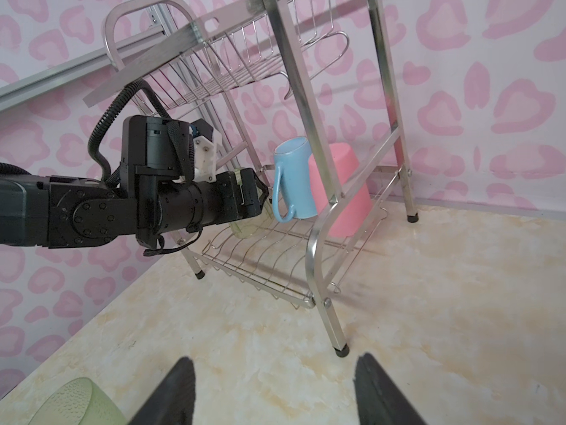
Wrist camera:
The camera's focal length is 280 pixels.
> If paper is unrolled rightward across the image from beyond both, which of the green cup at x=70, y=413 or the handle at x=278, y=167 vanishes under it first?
the green cup
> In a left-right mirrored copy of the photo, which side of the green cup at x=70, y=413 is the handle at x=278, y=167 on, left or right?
left
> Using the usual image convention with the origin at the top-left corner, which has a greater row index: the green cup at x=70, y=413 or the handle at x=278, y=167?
the green cup
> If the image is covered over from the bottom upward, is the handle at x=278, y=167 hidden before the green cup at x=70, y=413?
no
